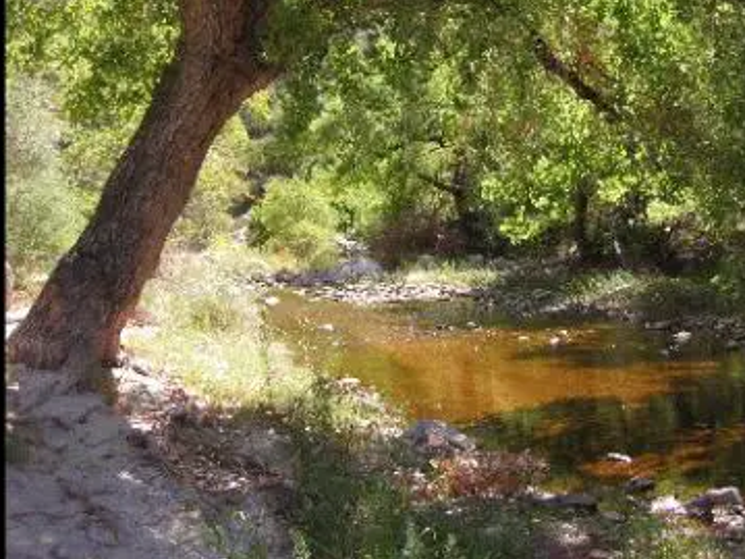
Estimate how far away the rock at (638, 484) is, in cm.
1098.4
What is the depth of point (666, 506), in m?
10.148
